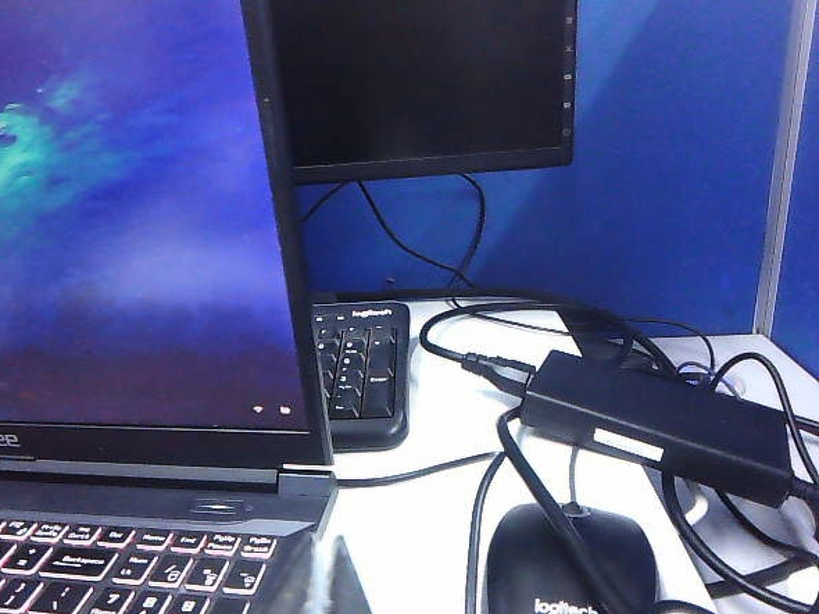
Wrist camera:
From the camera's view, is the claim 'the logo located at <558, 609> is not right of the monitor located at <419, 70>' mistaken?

Yes.

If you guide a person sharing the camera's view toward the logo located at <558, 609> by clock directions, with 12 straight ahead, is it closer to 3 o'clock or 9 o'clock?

3 o'clock.

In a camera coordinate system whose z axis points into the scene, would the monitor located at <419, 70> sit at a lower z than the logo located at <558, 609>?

No.

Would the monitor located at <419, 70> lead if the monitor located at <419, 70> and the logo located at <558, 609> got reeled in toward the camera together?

No.

